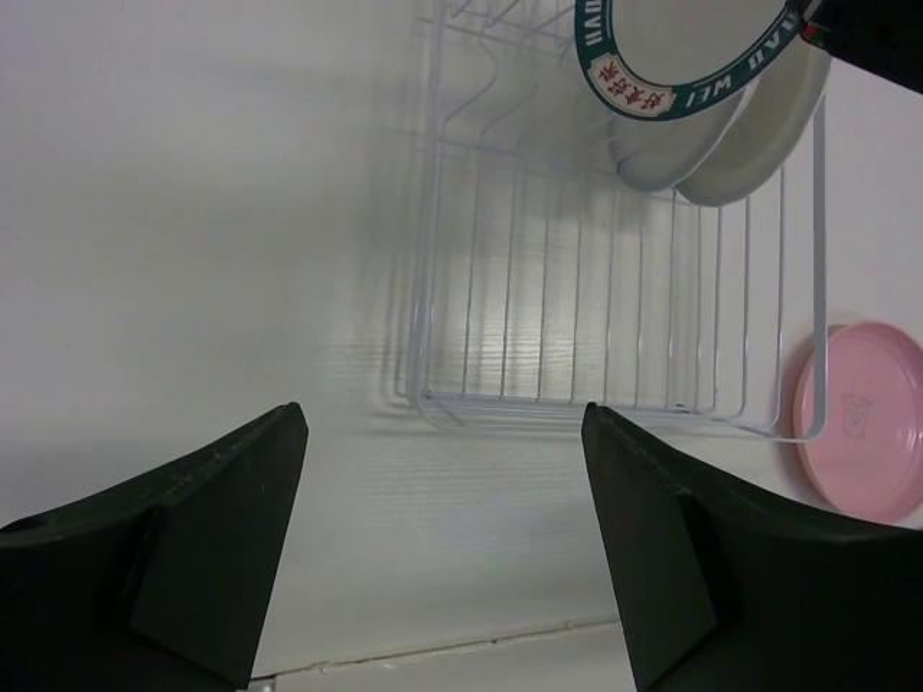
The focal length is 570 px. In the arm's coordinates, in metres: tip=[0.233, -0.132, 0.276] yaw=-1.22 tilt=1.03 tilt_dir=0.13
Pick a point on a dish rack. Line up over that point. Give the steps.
Dish rack: at (571, 289)
Spot straight below the gripper: (327, 415)
Offset right in the image: about 0.200 m
Offset up in the image: about 0.104 m
Image right, in the arm's axes = (cos(yaw), sin(yaw)) = (cos(-1.22), sin(-1.22)) = (0.344, -0.939)
Image up, in the arm's axes = (-sin(yaw), cos(yaw)) = (0.939, 0.344)
Move = offset right * image right + offset up * image up = 0.200 * (0.344, -0.939) + 0.104 * (0.939, 0.344) = (0.166, -0.152) m
Goal = tip + move = (0.233, -0.132) + (0.166, -0.152) = (0.399, -0.284) m
Length of the move = sqrt(0.166^2 + (-0.152)^2) = 0.225 m
Lined up to begin with (within 0.02 m)? 0.225 >= 0.02, so no
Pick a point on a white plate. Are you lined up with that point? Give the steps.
White plate: at (658, 58)
Spot straight below the gripper: (327, 415)
Offset right in the image: about 0.185 m
Offset up in the image: about 0.223 m
Image right, in the arm's axes = (cos(yaw), sin(yaw)) = (cos(-1.22), sin(-1.22)) = (0.344, -0.939)
Image up, in the arm's axes = (-sin(yaw), cos(yaw)) = (0.939, 0.344)
Move = offset right * image right + offset up * image up = 0.185 * (0.344, -0.939) + 0.223 * (0.939, 0.344) = (0.273, -0.097) m
Goal = tip + move = (0.233, -0.132) + (0.273, -0.097) = (0.506, -0.229) m
Length of the move = sqrt(0.273^2 + (-0.097)^2) = 0.290 m
Lined up (within 0.02 m)? 0.290 >= 0.02, so no
